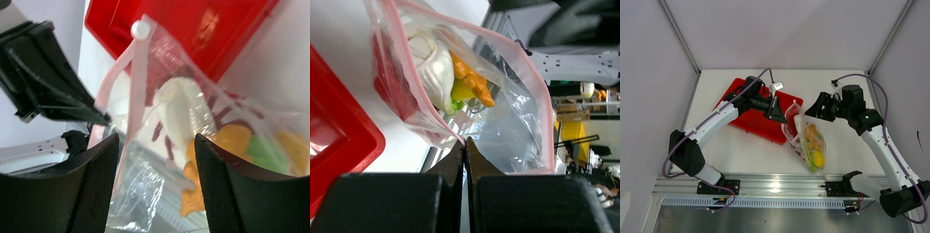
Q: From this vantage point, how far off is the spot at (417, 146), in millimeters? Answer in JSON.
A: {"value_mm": 396}
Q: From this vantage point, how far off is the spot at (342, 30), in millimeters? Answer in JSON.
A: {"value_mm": 290}
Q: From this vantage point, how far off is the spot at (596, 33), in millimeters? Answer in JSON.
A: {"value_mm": 151}
